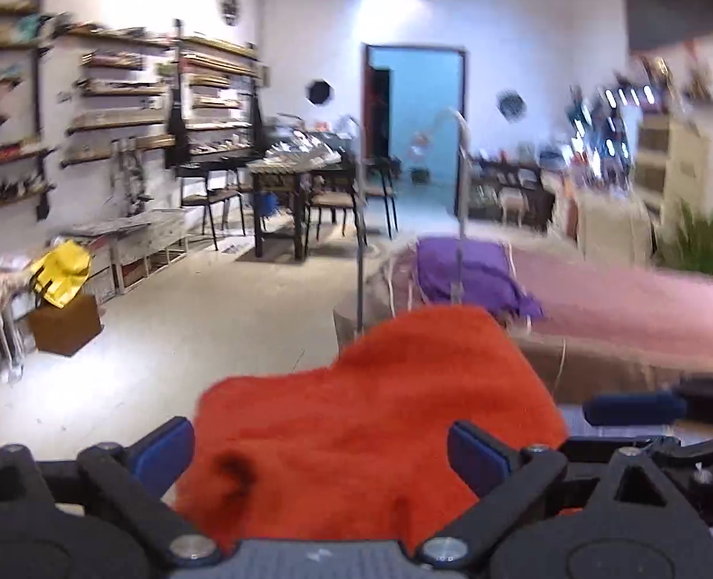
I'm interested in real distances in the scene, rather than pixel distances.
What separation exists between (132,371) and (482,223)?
366.3 centimetres

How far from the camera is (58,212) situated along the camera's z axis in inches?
82.38

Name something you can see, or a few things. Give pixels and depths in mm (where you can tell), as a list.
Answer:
- orange knitted garment [372, 410]
- purple cloth [465, 277]: 977 mm
- pink-covered table [650, 306]: 1071 mm

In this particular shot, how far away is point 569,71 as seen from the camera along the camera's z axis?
153.77 inches

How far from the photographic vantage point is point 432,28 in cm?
413.7

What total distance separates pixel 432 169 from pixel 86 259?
12.498ft

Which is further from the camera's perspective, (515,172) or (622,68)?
(515,172)

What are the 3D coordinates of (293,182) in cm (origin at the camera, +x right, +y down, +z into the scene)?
(-44.0, -77.3, 302.1)

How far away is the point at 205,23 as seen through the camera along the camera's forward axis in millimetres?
3273

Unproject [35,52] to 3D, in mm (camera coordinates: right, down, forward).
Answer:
(-1681, -1351, 1604)

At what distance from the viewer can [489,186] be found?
4.320m

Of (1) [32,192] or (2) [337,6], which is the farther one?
(2) [337,6]

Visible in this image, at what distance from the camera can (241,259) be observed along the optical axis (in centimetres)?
319.2

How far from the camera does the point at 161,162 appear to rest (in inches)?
121.54

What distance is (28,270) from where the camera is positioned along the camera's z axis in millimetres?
1614

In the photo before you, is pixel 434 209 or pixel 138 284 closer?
pixel 138 284

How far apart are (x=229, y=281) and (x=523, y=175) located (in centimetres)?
322.5

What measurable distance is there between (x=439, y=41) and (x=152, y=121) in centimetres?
315.6
